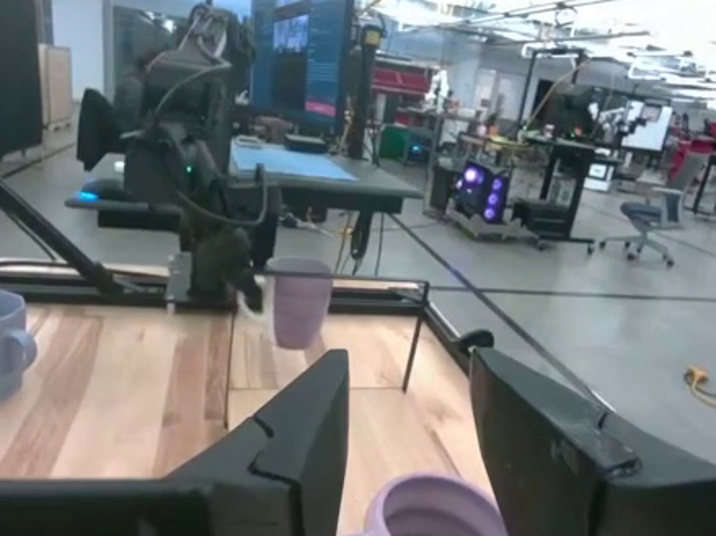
What's the depth to the spot at pixel (455, 62)?
(A) 5.15 m
(B) 0.71 m
(C) 1.38 m
(D) 2.67 m
=> (A)
Could you estimate how far the spot at pixel (710, 114) is from the camera?
(A) 2.48 m
(B) 1.18 m
(C) 0.57 m
(D) 5.18 m
=> (D)
How far into the scene is the spot at pixel (196, 114), counting from the camera?
(A) 0.56 m
(B) 0.31 m
=> (A)
What's the z-distance of the spot at pixel (481, 258) from the camera?
(A) 8.38 m
(B) 4.08 m
(C) 17.19 m
=> (B)
Depth reading at the spot at pixel (411, 21)?
(A) 2.73 m
(B) 5.05 m
=> (B)
The spot at pixel (251, 370) vs the spot at pixel (468, 316): is the first one nearer the camera?
(A) Yes
(B) No
=> (A)
how far the spot at pixel (411, 21) from the spot at pixel (251, 370)
(A) 9.94 m
(B) 5.07 m
(C) 2.59 m
(D) 19.49 m
=> (B)
